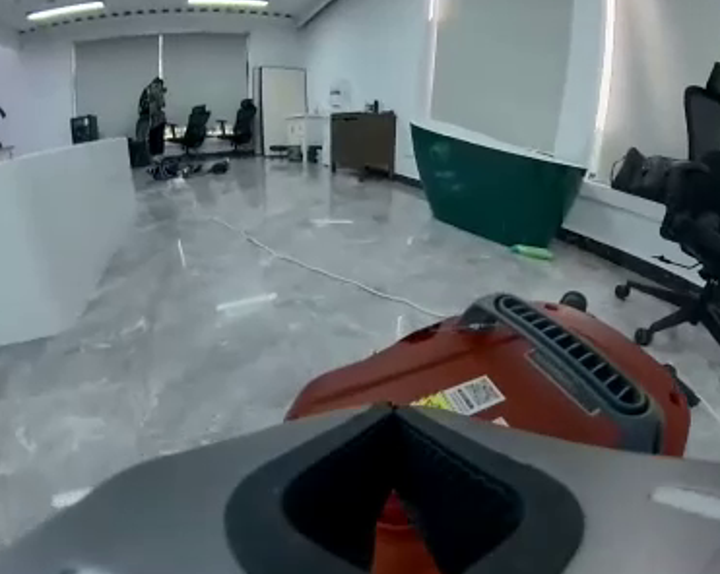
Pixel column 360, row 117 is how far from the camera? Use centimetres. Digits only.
296.6
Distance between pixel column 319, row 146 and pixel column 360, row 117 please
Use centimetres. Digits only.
176.5
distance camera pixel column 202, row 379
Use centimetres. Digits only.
69.7
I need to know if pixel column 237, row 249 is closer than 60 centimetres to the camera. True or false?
False
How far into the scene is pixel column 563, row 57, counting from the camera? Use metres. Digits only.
1.427
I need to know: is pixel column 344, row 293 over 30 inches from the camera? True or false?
True
